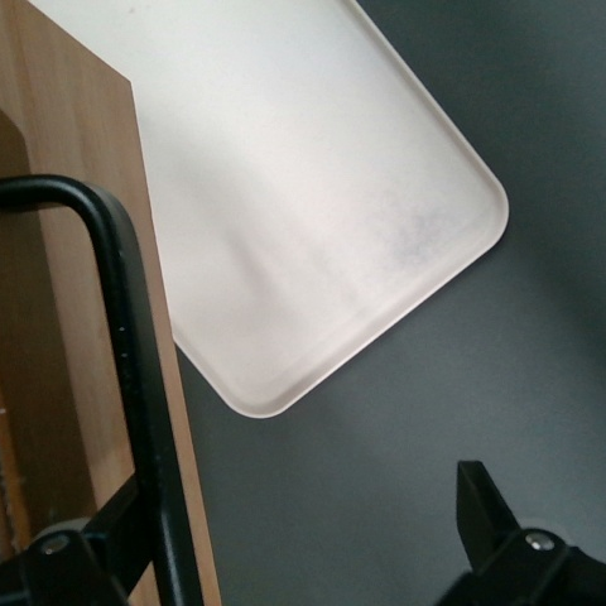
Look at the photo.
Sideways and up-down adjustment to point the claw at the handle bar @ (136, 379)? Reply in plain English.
Roughly 3.9 cm left and 3.9 cm up.
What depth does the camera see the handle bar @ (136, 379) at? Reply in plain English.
I'd estimate 11.7 cm.
